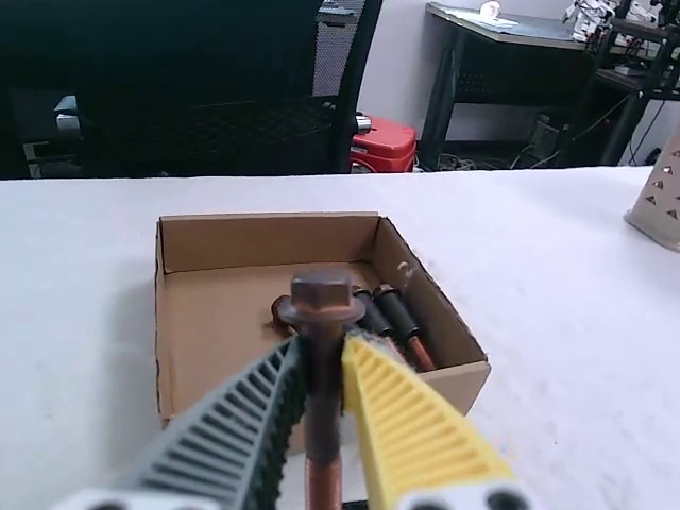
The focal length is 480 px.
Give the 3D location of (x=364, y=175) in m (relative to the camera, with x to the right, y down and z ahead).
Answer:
(0.024, -0.083, 0.501)

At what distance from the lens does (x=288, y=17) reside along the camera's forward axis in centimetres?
69.2

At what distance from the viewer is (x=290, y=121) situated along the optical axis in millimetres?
787

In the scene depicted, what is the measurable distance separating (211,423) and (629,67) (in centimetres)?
202.4

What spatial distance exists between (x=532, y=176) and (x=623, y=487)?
0.399 metres

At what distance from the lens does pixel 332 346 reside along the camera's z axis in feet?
0.396

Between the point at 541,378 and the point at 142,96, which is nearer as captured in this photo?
the point at 541,378

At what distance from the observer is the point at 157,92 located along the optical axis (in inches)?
27.09

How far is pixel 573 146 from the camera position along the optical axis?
1.819 metres

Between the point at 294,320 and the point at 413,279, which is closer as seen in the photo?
the point at 294,320

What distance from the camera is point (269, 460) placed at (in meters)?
0.088

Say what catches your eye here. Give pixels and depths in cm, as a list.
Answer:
- copper-coloured bolt (320, 296): 11.9 cm
- cardboard box (267, 239): 33.3 cm
- black office chair (214, 96): 71.8 cm
- dark desk (510, 64): 174.7 cm

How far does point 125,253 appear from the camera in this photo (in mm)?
341

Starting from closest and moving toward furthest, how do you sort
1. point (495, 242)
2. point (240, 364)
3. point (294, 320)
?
point (294, 320), point (240, 364), point (495, 242)

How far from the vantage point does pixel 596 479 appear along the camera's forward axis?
24.7cm

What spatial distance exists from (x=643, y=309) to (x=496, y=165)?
1682 mm

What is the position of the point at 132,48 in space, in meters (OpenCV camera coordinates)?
(-0.279, -0.276, 0.642)

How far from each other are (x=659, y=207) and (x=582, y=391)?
0.249m
